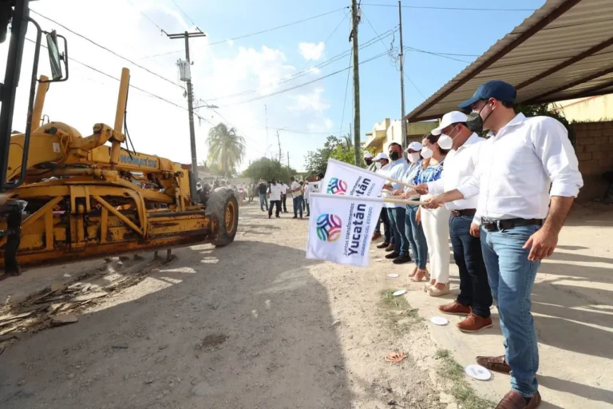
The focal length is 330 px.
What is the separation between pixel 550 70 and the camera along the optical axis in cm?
643

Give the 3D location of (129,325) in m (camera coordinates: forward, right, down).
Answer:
(3.54, -1.87, 1.28)

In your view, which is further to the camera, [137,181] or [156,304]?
[137,181]

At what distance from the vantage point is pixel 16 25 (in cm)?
203

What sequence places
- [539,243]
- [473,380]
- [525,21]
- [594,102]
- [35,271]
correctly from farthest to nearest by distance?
1. [594,102]
2. [35,271]
3. [525,21]
4. [473,380]
5. [539,243]

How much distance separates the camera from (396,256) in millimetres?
5668

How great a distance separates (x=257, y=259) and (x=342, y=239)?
3.81 meters

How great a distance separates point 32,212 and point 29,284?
1867 millimetres

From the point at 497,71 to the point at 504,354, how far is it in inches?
218

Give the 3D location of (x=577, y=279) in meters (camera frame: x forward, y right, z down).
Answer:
(3.98, 3.23, 0.89)

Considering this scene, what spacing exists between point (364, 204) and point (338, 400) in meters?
1.38

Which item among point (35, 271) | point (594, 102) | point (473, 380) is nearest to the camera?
point (473, 380)

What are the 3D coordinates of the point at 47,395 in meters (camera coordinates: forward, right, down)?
(2.45, -1.90, 1.40)

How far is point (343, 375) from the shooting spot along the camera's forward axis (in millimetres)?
2471

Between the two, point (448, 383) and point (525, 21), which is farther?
point (525, 21)

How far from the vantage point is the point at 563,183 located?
1.71 meters

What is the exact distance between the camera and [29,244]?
3445 mm

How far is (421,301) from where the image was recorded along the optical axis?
11.8 feet

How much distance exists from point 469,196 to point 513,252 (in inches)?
31.2

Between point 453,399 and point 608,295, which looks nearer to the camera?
point 453,399

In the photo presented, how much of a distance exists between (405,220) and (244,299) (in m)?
2.55

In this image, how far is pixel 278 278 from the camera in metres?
4.99

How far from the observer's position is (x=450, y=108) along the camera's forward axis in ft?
29.3
